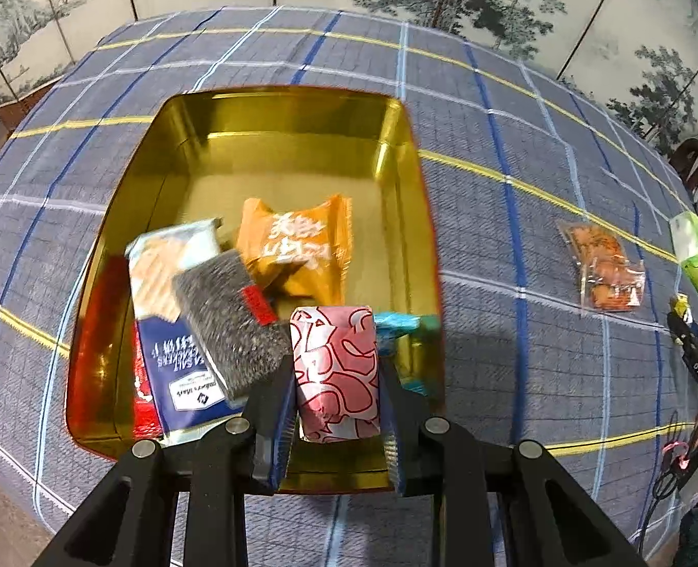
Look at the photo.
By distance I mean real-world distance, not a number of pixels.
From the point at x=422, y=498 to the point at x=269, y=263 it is 15.5 cm.
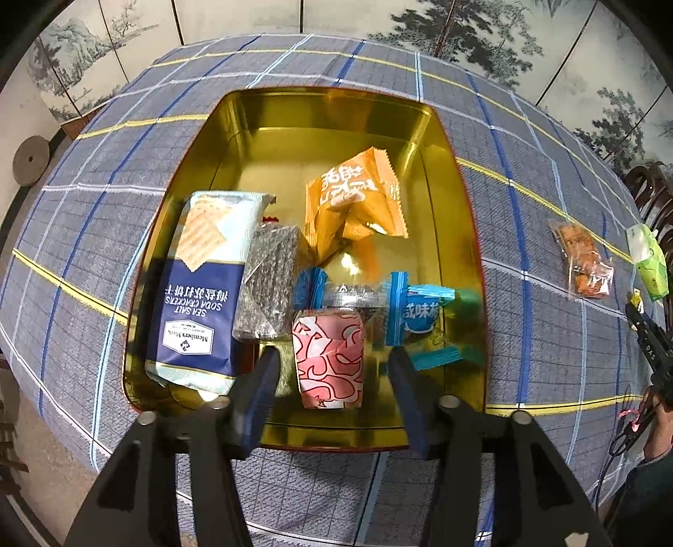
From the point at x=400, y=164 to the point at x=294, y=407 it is 20.6 cm.
